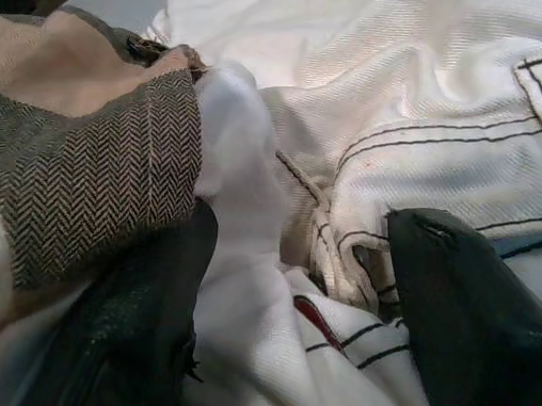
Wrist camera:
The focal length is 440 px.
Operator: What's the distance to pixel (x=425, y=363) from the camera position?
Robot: Looks like 8.1 cm.
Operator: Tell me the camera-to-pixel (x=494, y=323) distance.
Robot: Close to 6.5 cm.
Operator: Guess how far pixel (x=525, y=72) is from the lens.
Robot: Depth: 10.8 cm.
